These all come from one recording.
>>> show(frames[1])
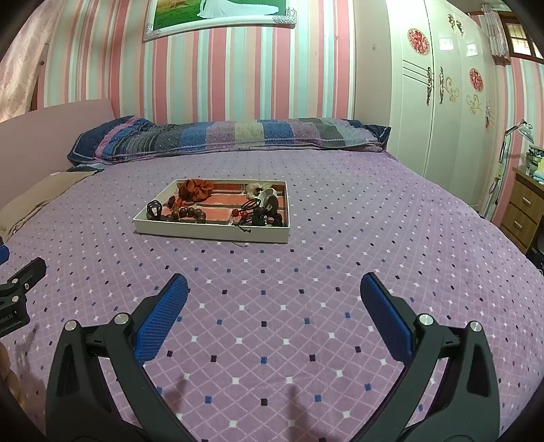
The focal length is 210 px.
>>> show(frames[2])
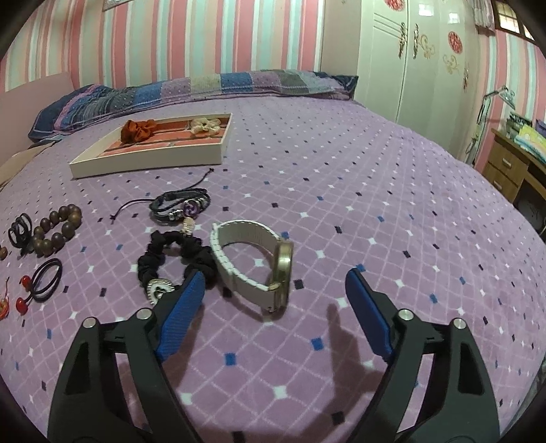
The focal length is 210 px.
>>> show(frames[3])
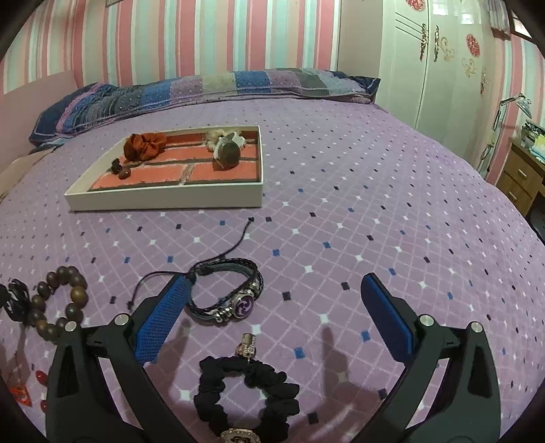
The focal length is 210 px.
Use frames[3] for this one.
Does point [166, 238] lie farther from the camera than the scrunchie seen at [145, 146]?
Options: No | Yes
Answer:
No
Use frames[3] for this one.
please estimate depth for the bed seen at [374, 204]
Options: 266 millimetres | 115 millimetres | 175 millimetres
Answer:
266 millimetres
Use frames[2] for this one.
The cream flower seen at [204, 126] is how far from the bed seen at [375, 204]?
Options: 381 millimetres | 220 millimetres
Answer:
381 millimetres
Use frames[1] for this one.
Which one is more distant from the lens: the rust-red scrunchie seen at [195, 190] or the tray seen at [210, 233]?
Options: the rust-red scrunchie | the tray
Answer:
the rust-red scrunchie
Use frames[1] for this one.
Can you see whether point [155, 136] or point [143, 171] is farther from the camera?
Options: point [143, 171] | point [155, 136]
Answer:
point [155, 136]
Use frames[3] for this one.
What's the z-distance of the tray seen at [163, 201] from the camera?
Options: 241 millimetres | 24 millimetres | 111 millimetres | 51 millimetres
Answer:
241 millimetres
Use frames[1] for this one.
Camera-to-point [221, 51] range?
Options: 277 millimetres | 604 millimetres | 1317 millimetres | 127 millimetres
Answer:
1317 millimetres
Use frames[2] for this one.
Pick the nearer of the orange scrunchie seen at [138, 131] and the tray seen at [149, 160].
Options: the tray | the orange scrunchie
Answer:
the tray
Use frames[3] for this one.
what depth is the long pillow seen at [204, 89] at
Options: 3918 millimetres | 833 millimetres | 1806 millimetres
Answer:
833 millimetres
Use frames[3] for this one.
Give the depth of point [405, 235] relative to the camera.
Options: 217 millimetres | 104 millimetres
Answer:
217 millimetres
